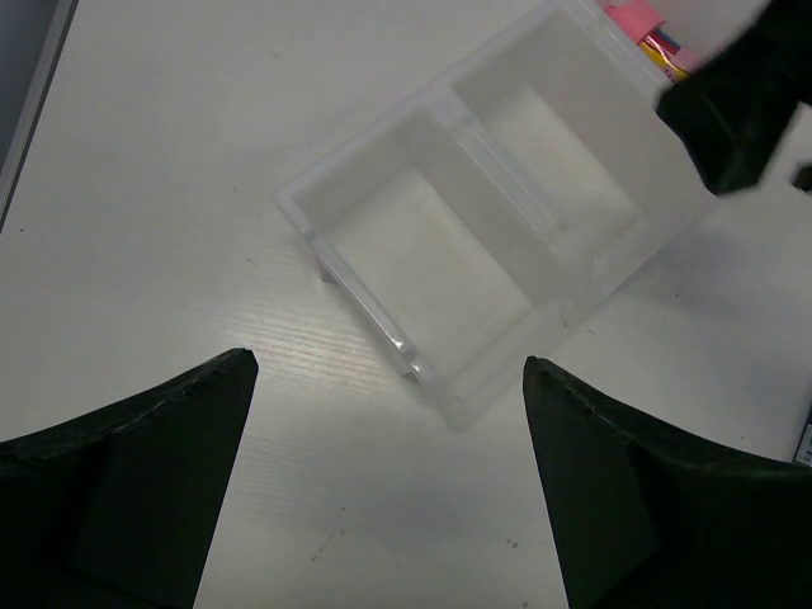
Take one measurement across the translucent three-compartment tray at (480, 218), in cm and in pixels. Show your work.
True size ≈ 18.5 cm
Edge pixels: (425, 88), (596, 307)
Apparent size = √((596 - 425)² + (307 - 88)²) = 278 px
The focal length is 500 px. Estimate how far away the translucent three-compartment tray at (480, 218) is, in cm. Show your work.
Distance = focal length × true size / apparent size = 500 × 18.5 / 278 = 33.3 cm
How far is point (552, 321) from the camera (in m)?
0.331
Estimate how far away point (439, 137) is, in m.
0.317
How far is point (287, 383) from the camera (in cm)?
34.5
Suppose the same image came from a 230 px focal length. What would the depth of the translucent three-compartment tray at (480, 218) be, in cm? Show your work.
Distance = focal length × true size / apparent size = 230 × 18.5 / 278 = 15.3 cm
